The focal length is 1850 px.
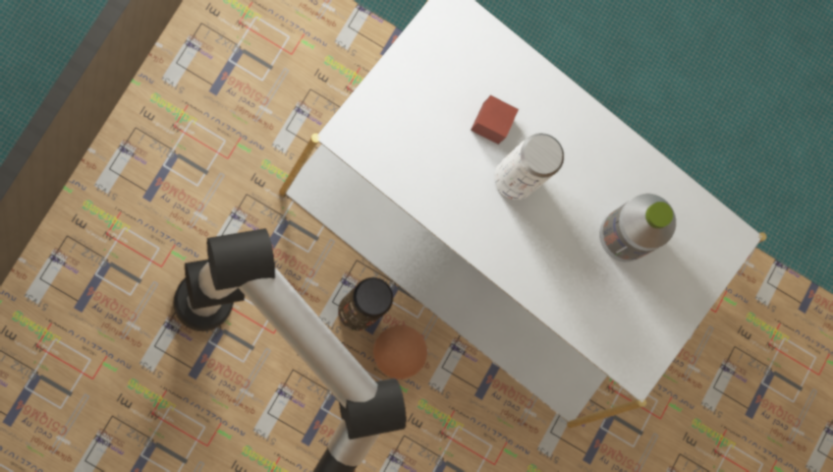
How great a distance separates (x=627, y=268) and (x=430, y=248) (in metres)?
0.36

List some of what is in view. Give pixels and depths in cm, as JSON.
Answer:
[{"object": "bottle", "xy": [638, 227], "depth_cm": 215.7}, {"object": "ball", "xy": [400, 351], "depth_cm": 243.4}]

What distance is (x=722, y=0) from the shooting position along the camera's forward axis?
11.350ft

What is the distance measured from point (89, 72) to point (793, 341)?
43.94 inches

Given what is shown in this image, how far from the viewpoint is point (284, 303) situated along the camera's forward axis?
2.03 metres

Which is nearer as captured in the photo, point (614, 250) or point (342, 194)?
point (614, 250)

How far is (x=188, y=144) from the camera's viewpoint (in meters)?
2.50

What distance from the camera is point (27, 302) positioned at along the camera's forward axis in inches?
95.30

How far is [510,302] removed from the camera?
8.348ft

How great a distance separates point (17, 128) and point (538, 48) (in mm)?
943

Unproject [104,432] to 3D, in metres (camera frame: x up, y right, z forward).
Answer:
(-0.256, -0.407, 2.410)

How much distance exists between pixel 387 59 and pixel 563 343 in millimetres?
528

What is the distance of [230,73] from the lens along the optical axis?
2531mm

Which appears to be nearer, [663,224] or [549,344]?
[663,224]

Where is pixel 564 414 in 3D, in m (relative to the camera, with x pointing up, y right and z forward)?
(-0.244, 0.203, 2.531)

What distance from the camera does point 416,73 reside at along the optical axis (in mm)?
2253

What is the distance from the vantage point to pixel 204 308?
2.36m

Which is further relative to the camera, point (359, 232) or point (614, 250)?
point (359, 232)
